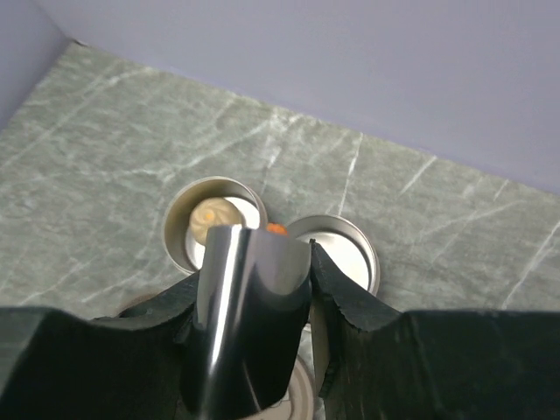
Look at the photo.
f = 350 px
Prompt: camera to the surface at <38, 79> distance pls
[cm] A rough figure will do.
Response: I'd say 58 cm.

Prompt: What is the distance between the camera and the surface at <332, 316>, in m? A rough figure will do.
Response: Approximately 0.08 m.

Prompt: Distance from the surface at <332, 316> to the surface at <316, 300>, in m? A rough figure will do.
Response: roughly 0.03 m

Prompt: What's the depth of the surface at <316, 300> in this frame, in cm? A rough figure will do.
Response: 11 cm from the camera.

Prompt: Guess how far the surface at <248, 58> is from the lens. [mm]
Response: It's 419 mm away.

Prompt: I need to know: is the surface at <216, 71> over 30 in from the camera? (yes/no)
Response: No.

